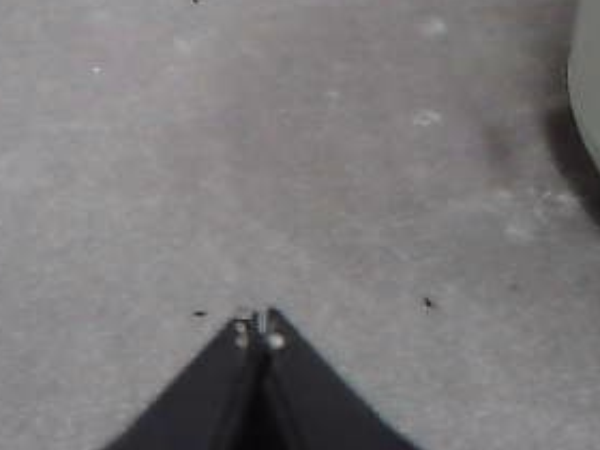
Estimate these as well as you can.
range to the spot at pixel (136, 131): 403 millimetres.
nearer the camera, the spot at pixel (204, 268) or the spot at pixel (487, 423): The spot at pixel (487, 423).
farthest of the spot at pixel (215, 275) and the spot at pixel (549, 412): The spot at pixel (215, 275).
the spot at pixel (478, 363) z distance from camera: 292 millimetres.
